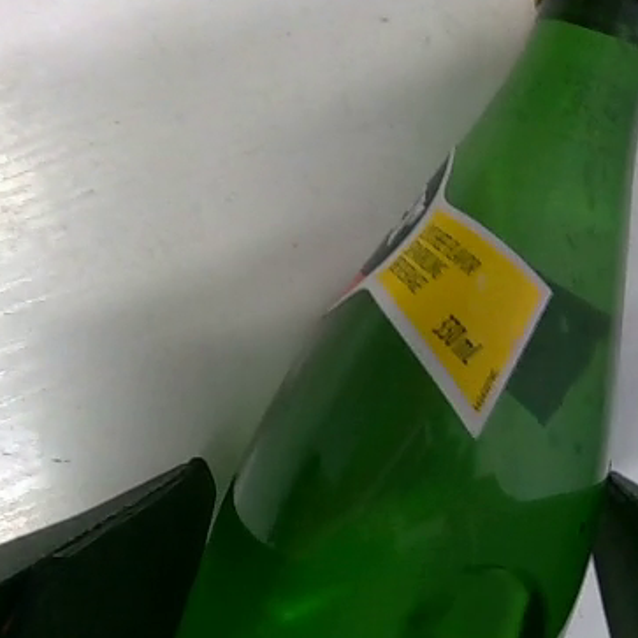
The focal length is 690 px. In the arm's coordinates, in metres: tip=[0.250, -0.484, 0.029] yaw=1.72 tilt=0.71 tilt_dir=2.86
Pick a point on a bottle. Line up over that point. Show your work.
Bottle: at (426, 503)
Spot straight below the gripper: (395, 481)
Gap right in the image ~ -0.009 m, ignoring height (the point only appears right of the landing spot because of the viewpoint)
Gap up in the image ~ 0.014 m, ignoring height (the point only appears below the landing spot because of the viewpoint)
Image right, in the arm's axes = (cos(yaw), sin(yaw)) = (cos(1.72), sin(1.72)) = (-0.149, 0.989)
Image up, in the arm's axes = (-sin(yaw), cos(yaw)) = (-0.989, -0.149)
Move = gap right * image right + gap up * image up = -0.009 * (-0.149, 0.989) + 0.014 * (-0.989, -0.149) = (-0.013, -0.011) m
Goal = tip + move = (0.250, -0.484) + (-0.013, -0.011) = (0.237, -0.495) m
Distance to move = sqrt((-0.013)**2 + (-0.011)**2) = 0.017 m
Lined up before the move (within 0.02 m)? 0.017 < 0.02, so yes
